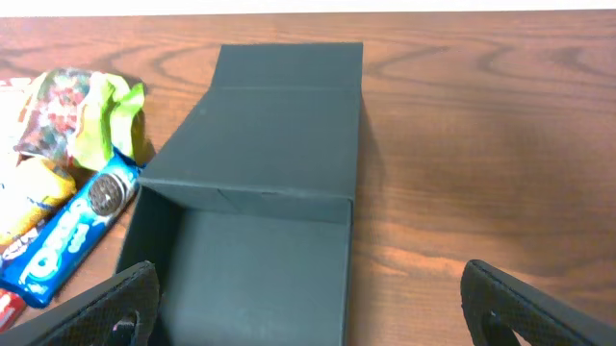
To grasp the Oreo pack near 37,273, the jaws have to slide left.
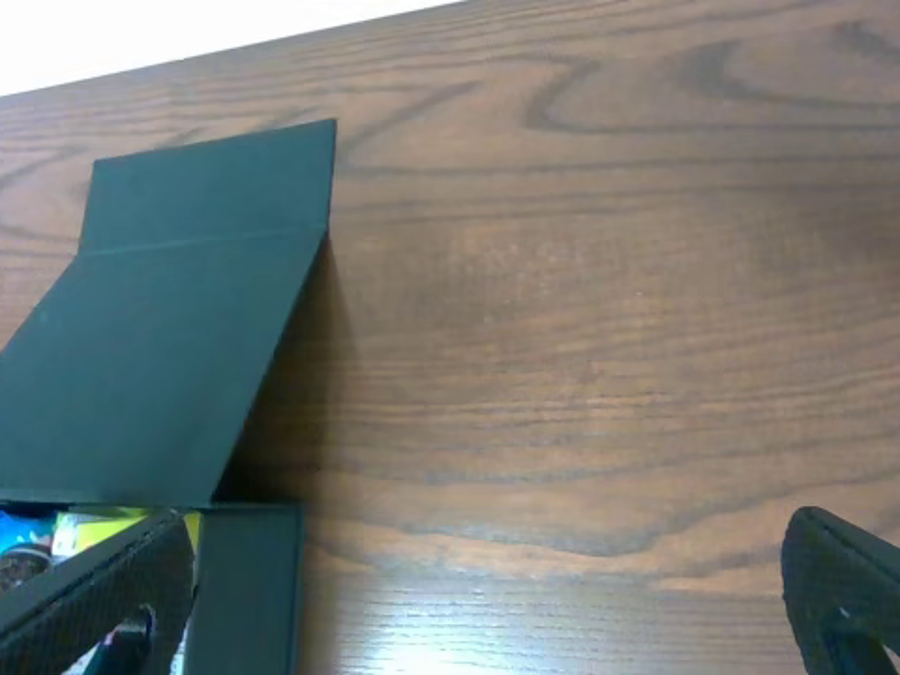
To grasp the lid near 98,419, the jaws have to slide left.
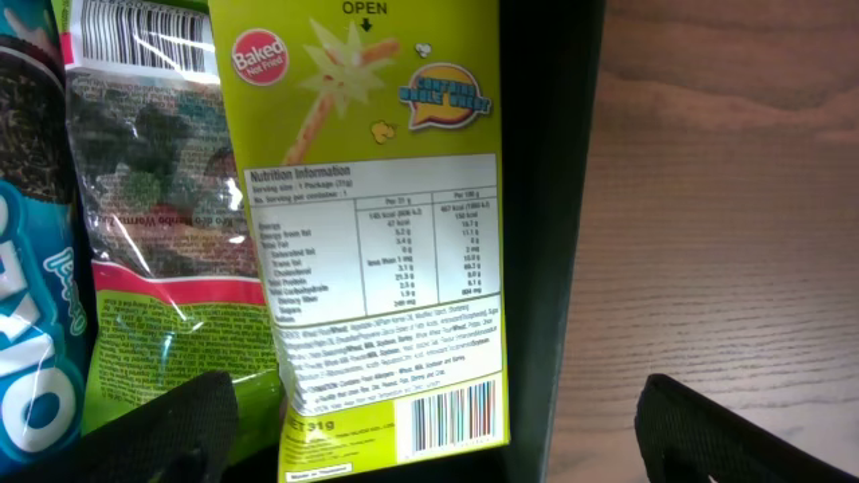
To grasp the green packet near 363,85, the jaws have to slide left.
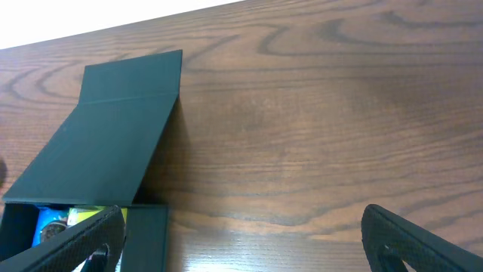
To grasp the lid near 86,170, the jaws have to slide left.
